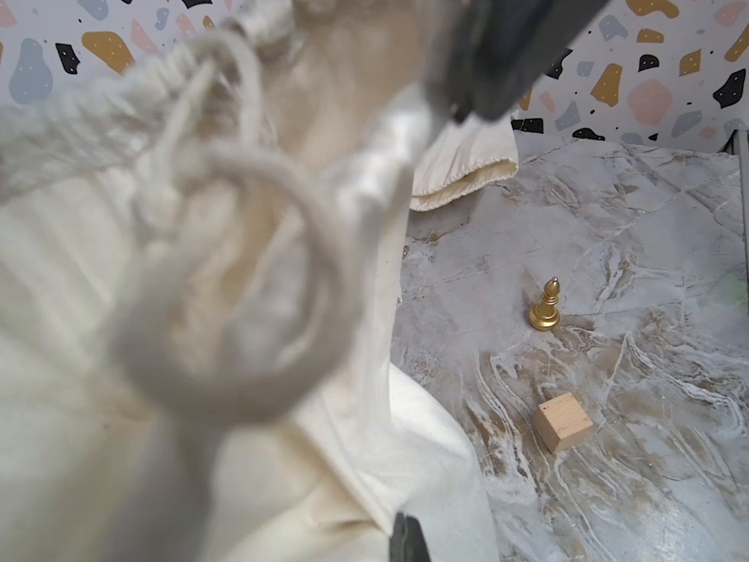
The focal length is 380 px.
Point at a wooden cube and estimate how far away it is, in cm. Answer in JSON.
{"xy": [562, 420], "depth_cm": 29.5}
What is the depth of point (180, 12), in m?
0.527
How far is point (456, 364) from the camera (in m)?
0.366
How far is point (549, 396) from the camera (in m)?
0.338
